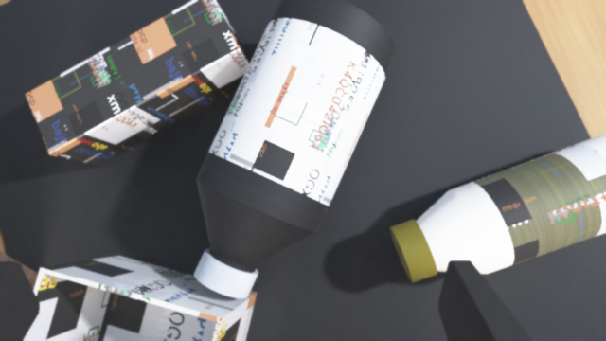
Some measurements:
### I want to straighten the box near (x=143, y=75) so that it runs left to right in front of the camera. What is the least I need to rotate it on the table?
approx. 27 degrees

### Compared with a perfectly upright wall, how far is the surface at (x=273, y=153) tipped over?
approx. 82 degrees

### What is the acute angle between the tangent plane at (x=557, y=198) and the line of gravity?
approx. 83 degrees

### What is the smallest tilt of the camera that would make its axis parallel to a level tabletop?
approx. 80 degrees

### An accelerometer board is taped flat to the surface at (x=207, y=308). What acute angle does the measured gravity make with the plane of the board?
approx. 0 degrees

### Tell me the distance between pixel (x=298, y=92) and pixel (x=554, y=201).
approx. 126 mm

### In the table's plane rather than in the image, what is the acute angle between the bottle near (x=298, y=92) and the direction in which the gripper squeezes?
approx. 66 degrees

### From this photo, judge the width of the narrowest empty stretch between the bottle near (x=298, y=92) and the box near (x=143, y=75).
approx. 6 mm

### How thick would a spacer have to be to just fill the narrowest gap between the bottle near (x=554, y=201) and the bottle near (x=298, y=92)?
approx. 34 mm

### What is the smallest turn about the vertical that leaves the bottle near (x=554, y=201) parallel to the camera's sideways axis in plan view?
approx. 20 degrees

